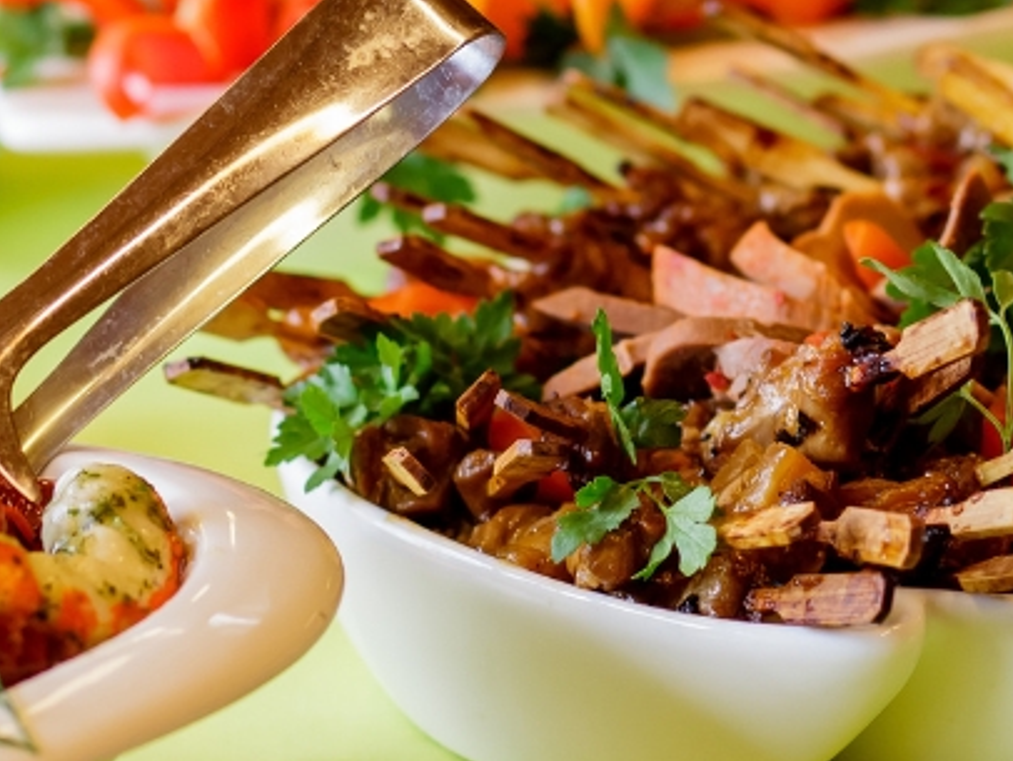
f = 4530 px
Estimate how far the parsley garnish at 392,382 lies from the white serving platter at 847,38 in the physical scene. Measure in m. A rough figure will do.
The distance from the white serving platter at 847,38 to the parsley garnish at 392,382 is 0.34 m.

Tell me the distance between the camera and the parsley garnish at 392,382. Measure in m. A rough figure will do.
The parsley garnish at 392,382 sits 0.97 m from the camera.

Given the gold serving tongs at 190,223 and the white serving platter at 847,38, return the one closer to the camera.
Measured from the camera, the closer of the gold serving tongs at 190,223 and the white serving platter at 847,38 is the gold serving tongs.

